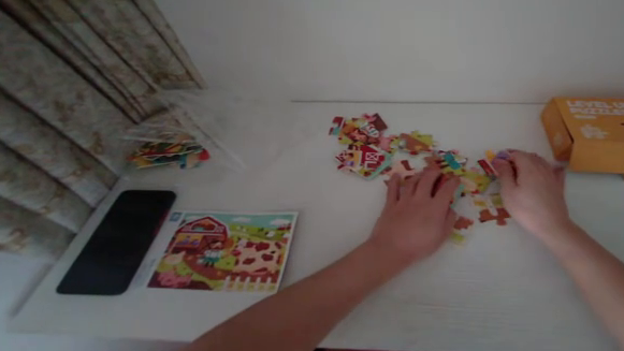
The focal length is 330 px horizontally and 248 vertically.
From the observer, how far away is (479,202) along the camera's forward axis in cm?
44.4

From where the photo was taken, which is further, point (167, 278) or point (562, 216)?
point (167, 278)

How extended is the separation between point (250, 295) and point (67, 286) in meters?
0.22

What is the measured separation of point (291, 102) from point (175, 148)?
20.3 cm

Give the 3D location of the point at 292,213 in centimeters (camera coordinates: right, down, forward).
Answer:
(-2.2, 6.3, 48.1)

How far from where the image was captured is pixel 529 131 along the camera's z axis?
0.52m

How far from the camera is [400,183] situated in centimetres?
47.7

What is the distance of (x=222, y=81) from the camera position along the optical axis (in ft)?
1.97

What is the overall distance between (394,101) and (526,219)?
326 millimetres

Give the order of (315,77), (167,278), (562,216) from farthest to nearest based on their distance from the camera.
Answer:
(315,77) > (167,278) > (562,216)

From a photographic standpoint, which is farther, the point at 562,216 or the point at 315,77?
the point at 315,77

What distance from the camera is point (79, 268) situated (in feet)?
1.70

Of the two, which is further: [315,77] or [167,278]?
[315,77]

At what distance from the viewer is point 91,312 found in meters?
0.48

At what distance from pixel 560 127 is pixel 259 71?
0.51 metres

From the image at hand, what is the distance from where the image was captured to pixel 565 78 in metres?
0.51

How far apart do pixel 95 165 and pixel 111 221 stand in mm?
107

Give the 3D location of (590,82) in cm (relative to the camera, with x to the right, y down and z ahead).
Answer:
(51.3, -22.0, 50.8)

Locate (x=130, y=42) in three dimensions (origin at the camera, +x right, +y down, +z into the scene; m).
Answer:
(-0.254, -0.253, 0.487)

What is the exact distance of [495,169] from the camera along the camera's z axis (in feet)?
1.42

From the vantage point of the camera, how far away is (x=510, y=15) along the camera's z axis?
0.49 metres

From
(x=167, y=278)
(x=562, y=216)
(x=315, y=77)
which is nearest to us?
(x=562, y=216)

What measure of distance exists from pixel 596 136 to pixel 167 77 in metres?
0.68
